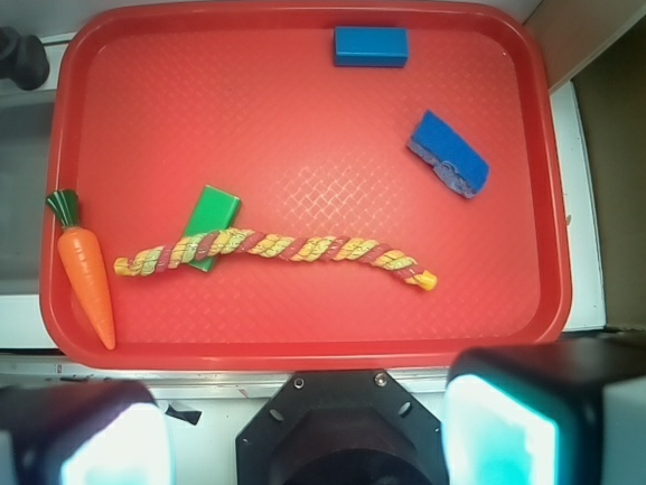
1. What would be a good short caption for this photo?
Colorful objects on a red tray
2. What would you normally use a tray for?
It is normally used for carrying or holding things such as food and dishes.
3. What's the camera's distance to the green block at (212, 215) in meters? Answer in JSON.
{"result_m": 0.272}
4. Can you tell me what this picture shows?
A red tray seen from above holds a toy carrot, a twisted yellow and red rope, a green block, a blue block and a blue sponge-like piece, with parts of a gripper at the bottom edge.
